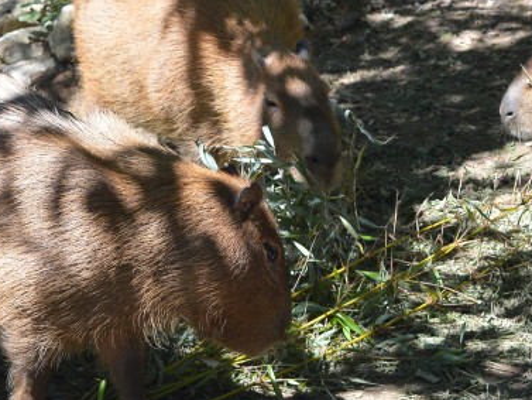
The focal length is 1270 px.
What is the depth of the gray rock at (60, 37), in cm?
797.3
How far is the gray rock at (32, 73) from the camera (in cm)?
802.3
